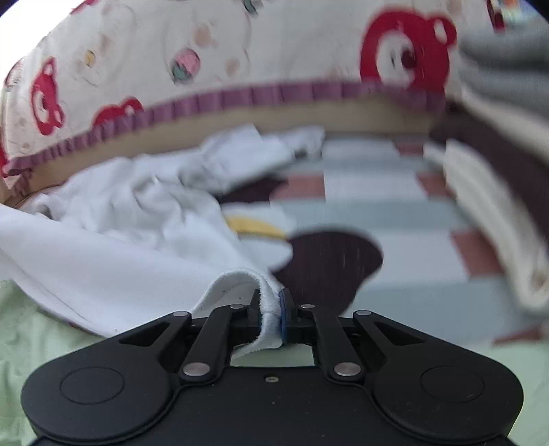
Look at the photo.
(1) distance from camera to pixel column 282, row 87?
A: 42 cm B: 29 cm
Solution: A: 42 cm
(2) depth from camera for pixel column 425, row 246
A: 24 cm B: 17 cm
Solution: A: 24 cm
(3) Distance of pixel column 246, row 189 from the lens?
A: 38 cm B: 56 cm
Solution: A: 38 cm
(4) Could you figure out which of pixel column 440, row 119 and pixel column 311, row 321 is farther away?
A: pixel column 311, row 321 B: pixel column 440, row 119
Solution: B: pixel column 440, row 119
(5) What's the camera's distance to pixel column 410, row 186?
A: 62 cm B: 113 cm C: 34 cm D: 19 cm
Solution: C: 34 cm
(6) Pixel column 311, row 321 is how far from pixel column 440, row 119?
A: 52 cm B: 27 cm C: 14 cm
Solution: A: 52 cm
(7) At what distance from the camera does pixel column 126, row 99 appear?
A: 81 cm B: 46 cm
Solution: B: 46 cm
